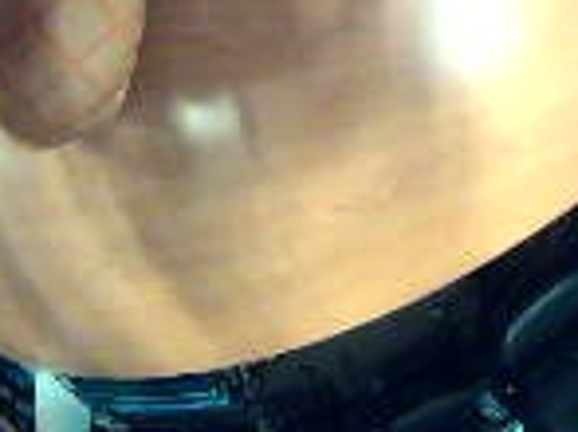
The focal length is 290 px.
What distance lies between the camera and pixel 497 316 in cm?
120.6

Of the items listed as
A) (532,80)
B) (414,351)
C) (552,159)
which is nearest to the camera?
(532,80)

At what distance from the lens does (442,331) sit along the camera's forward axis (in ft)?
5.365

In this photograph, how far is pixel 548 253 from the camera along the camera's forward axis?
1442 millimetres

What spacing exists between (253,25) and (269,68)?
0.023 meters

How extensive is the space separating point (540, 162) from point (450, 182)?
10.8 centimetres

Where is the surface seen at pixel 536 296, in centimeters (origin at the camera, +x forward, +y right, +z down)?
(85.7, 84.9, 38.0)

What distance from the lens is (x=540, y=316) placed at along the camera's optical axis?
88.7 cm

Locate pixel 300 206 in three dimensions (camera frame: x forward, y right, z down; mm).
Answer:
(195, 7, -6)

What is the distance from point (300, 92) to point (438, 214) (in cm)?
14.2

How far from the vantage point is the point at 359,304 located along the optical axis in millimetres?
255

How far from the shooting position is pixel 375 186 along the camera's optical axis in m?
0.192

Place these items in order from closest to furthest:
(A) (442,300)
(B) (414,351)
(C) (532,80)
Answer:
(C) (532,80), (A) (442,300), (B) (414,351)

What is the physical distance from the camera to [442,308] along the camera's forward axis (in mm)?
1513

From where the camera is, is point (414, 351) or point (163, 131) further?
point (414, 351)

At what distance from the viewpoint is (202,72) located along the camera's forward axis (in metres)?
0.146

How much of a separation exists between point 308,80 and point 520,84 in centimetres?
16.2

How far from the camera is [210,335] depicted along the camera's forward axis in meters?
0.256

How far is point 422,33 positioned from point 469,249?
200 mm

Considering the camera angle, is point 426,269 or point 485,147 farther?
point 426,269

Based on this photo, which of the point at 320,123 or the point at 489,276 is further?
the point at 489,276

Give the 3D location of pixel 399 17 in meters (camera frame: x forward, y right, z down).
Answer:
(0.130, 0.053, -0.109)

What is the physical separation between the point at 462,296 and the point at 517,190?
1.544 meters
